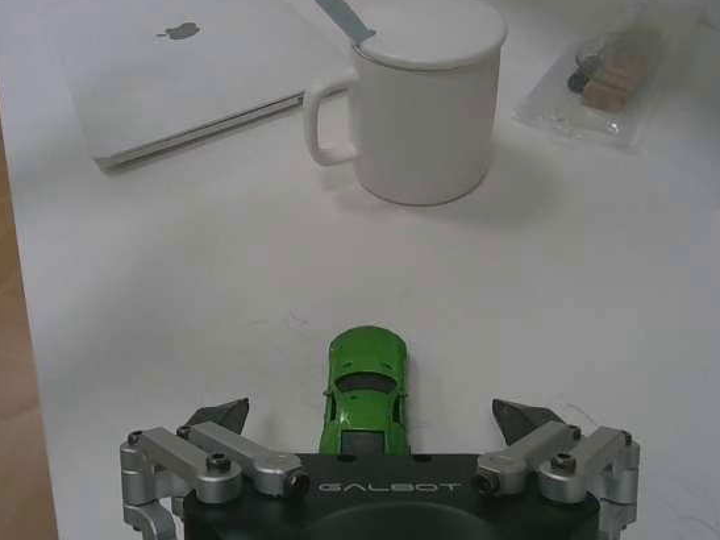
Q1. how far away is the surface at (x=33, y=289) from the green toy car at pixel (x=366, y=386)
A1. Approximately 213 mm

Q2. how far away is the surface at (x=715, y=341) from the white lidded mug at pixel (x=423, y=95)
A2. Approximately 194 mm

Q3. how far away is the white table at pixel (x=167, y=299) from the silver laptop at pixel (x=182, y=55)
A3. Approximately 265 mm

